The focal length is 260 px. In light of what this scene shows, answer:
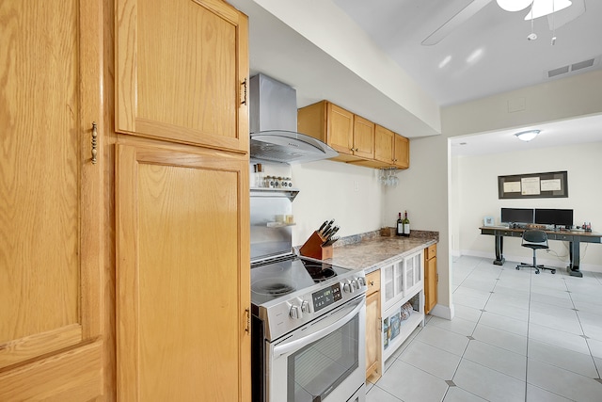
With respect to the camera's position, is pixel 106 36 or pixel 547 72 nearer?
pixel 106 36

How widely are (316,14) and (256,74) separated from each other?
51 cm

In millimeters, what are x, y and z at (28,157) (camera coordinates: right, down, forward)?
(-654, -104, 619)

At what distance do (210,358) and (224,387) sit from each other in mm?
151

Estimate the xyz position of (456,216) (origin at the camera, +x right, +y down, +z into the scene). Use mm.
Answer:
(3729, 361, 6168)

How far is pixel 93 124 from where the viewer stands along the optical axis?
28.2 inches

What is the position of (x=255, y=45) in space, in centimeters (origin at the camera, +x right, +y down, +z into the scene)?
(-24, -80, 133)

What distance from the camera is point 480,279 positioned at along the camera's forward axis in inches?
172

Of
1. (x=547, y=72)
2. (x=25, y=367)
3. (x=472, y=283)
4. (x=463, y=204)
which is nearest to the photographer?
(x=25, y=367)

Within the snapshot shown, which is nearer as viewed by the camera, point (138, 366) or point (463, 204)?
point (138, 366)

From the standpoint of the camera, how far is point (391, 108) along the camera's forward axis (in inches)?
86.6

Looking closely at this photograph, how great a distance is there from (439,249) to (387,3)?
2582 mm

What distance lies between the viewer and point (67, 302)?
677 millimetres

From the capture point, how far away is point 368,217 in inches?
125

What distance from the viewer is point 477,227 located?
594 centimetres

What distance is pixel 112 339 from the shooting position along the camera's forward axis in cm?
76

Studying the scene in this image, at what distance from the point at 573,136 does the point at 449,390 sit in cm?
490

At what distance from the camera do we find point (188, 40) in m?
0.93

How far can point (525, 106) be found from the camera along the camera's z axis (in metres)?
2.52

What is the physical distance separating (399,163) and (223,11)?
8.29 ft

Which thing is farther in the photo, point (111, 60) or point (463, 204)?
point (463, 204)

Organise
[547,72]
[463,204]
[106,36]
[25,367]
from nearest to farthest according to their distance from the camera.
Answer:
[25,367], [106,36], [547,72], [463,204]

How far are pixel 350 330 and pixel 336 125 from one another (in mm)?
1526
